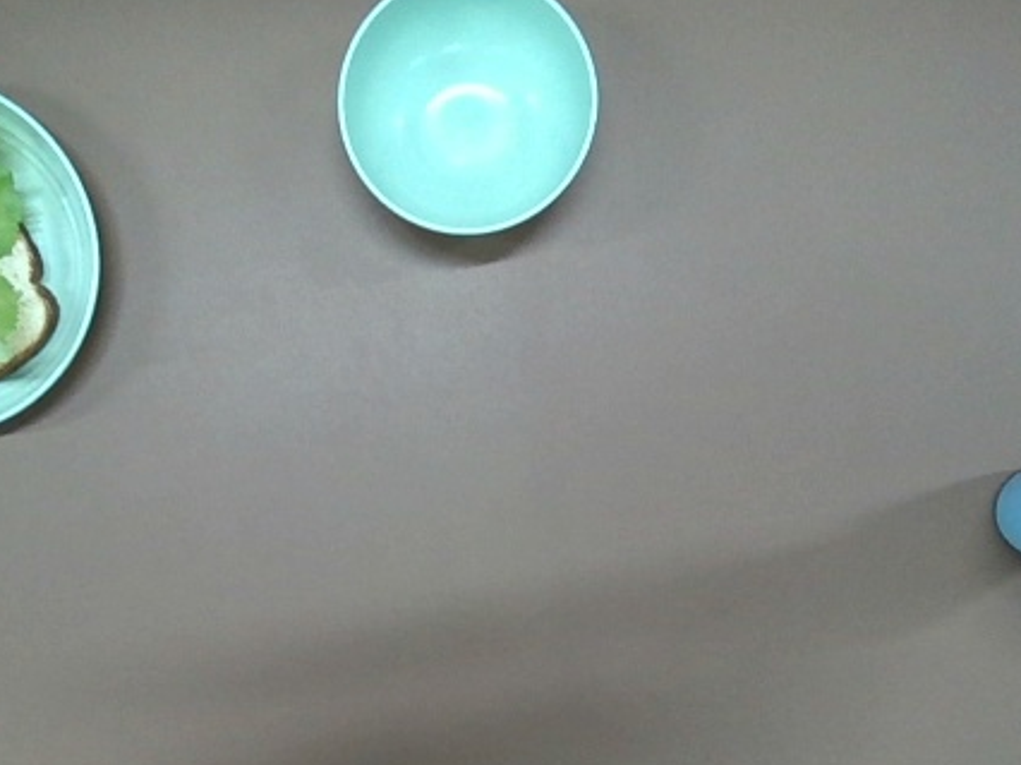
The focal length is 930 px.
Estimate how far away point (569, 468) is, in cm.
55.2
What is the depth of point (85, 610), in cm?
55.9
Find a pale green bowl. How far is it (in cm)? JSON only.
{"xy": [466, 101], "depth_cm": 52.0}
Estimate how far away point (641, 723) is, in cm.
56.9
